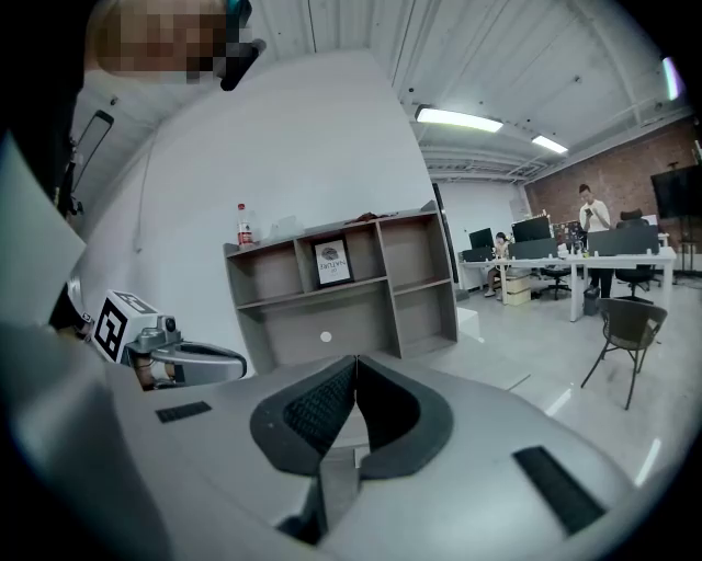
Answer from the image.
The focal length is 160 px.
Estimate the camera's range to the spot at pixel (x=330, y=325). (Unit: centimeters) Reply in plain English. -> The spot at pixel (x=330, y=325) sits 74.5 centimeters from the camera.
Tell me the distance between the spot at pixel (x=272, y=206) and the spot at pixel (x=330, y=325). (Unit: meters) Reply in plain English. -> From the spot at pixel (x=272, y=206) to the spot at pixel (x=330, y=325) it is 0.634 meters.
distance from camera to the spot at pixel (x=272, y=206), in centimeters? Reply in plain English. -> The spot at pixel (x=272, y=206) has a depth from the camera of 71.4 centimeters.
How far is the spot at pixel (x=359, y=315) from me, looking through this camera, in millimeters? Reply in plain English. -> Relative to the camera, the spot at pixel (x=359, y=315) sits at a depth of 747 millimeters.
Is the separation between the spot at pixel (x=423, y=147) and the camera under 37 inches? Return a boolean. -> false
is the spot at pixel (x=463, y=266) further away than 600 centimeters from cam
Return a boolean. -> false
